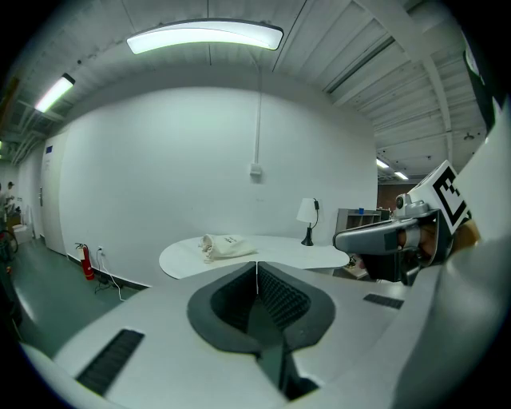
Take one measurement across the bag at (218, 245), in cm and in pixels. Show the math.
Actual size ≈ 28.4 cm
Opposite edges: (201, 249), (246, 241)
Size in the image = √((246 - 201)² + (249 - 241)²) = 46 px
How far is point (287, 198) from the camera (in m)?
1.107
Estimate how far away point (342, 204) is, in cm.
126.8
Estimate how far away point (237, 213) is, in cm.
102.6
